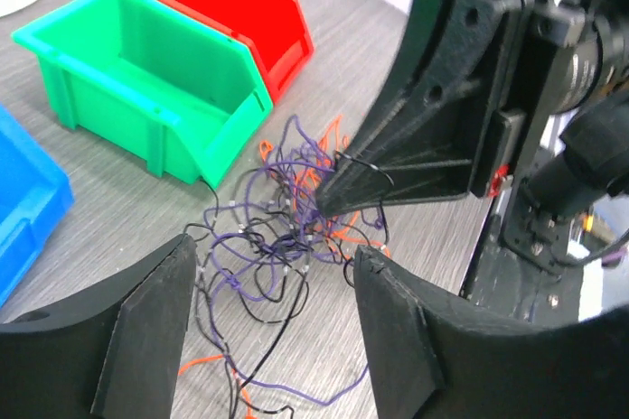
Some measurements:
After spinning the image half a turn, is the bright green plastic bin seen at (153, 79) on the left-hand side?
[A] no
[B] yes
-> A
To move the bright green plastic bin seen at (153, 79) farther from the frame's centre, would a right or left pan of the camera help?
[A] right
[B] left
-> A
